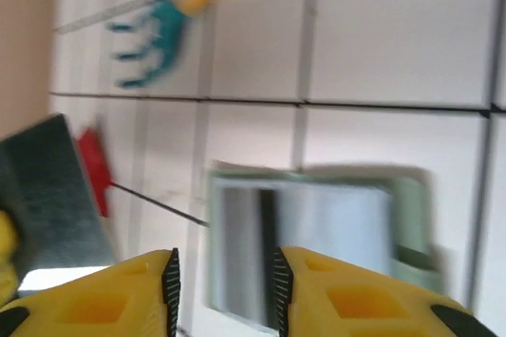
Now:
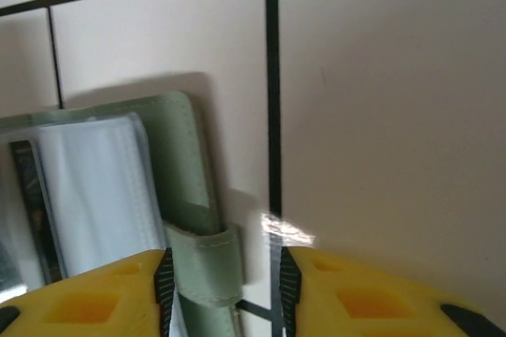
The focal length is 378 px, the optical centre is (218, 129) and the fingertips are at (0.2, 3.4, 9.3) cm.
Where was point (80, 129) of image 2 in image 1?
[330, 190]
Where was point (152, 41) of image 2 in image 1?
[387, 144]
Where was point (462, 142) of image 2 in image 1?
out of view
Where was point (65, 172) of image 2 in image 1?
[311, 217]
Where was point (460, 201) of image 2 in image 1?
out of view
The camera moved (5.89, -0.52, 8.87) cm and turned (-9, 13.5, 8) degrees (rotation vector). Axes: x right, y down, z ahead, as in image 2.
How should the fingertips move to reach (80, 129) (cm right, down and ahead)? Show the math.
Same point in image 1: (330, 190)
Lens distortion: small
Without the rotation = (330, 190) rotated by (9, -13.5, -8) degrees = (240, 120)
Disparity in x = 240 − 80 = 160 px
Pixels from centre = 240 − 218 = 22 px
Depth = (focal length × move right − pixels from centre × move ahead) ÷ disparity = (378 × 5.89 − 22 × 8.87) ÷ 160 = (2226.42 − 195.14) ÷ 160 = 2031.28 ÷ 160 = 12.7 cm
Right of the camera = (x − centre x) × depth ÷ focal length = (80 − 218) × 12.7 ÷ 378 = -4.6 cm
Down from the camera = (y − centre y) × depth ÷ focal length = (129 − 129) × 12.7 ÷ 378 = 0.0 cm
From the fingertips = (right, down, depth) − fingertips = (-4.6, 0.0, 12.7) − (0.2, 3.4, 9.3) = (-4.8, -3.4, 3.4) cm
Is that point where the fingertips would close? no
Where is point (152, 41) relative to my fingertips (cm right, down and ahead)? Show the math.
Same point in image 1: (387, 144)
Lens distortion: small
Without the rotation = (387, 144) rotated by (9, -13.5, -8) degrees = (286, 69)
Disparity in x = 286 − 152 = 134 px
Pixels from centre = 286 − 218 = 68 px
Depth = (focal length × move right − pixels from centre × move ahead) ÷ disparity = (378 × 5.89 − 68 × 8.87) ÷ 134 = (2226.42 − 603.16) ÷ 134 = 1623.26 ÷ 134 = 12.1 cm
Right of the camera = (x − centre x) × depth ÷ focal length = (152 − 218) × 12.1 ÷ 378 = -2.1 cm
Down from the camera = (y − centre y) × depth ÷ focal length = (41 − 129) × 12.1 ÷ 378 = -2.8 cm
From the fingertips = (right, down, depth) − fingertips = (-2.1, -2.8, 12.1) − (0.2, 3.4, 9.3) = (-2.3, -6.2, 2.8) cm
Is that point where the fingertips would close? no
